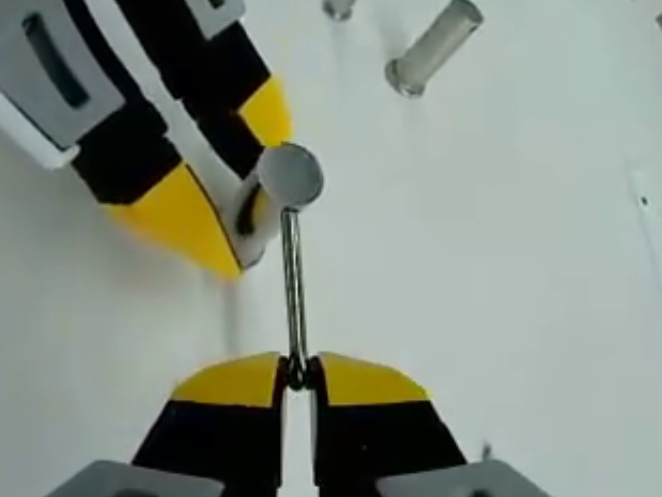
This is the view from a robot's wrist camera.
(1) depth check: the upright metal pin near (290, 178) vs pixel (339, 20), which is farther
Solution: pixel (339, 20)
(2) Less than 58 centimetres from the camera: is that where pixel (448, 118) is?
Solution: yes
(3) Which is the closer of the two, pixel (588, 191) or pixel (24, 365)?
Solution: pixel (24, 365)
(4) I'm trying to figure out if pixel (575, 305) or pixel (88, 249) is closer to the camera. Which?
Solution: pixel (88, 249)
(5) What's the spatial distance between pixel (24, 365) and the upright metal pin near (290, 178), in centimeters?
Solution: 11.1 centimetres
